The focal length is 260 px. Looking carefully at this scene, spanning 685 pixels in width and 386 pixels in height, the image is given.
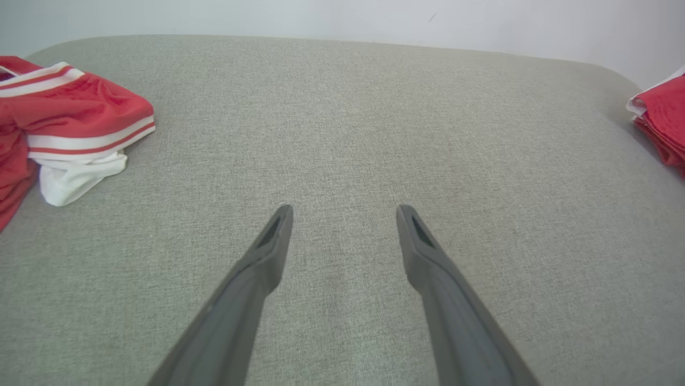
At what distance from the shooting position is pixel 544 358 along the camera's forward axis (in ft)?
0.557

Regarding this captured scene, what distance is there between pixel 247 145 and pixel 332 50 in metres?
0.207

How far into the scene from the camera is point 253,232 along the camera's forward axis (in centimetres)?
17.9

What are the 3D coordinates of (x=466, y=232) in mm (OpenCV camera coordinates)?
(98, 37, 204)

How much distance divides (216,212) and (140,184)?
6.3 centimetres

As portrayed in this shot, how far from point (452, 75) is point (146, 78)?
0.357 m

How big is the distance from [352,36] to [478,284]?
518mm

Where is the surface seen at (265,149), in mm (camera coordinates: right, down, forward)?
(-63, -30, 220)

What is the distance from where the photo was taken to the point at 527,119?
302 millimetres

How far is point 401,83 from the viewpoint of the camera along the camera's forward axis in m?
0.308

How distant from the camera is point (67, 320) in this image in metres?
0.140

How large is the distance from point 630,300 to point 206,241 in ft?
1.088

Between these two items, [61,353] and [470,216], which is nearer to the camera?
[61,353]

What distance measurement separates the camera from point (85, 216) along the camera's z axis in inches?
6.71

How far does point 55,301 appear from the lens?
143 millimetres

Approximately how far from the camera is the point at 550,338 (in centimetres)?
17.7

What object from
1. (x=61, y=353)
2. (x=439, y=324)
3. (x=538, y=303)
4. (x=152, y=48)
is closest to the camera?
(x=439, y=324)

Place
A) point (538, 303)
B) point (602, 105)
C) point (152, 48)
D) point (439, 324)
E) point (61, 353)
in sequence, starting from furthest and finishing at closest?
point (602, 105), point (152, 48), point (538, 303), point (61, 353), point (439, 324)

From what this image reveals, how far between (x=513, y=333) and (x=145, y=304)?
235 mm

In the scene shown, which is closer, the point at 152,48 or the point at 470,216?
the point at 470,216

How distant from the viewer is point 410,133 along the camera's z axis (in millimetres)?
253

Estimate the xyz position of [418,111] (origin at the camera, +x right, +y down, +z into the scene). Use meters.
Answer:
(0.082, -0.078, 0.276)

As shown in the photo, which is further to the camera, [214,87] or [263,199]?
[214,87]
